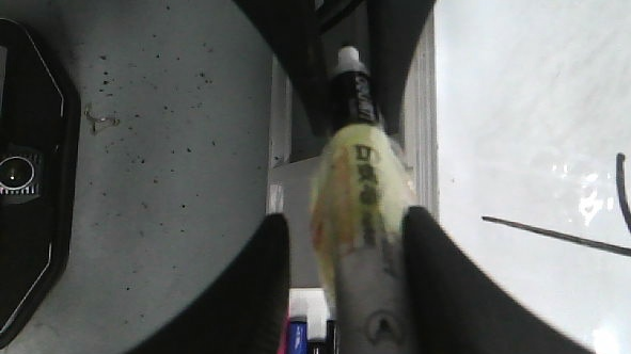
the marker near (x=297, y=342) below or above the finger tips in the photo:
below
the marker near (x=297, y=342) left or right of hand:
left
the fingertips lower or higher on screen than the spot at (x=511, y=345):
higher
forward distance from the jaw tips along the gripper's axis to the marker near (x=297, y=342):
8in
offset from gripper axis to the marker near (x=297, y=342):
1in left / 9in down
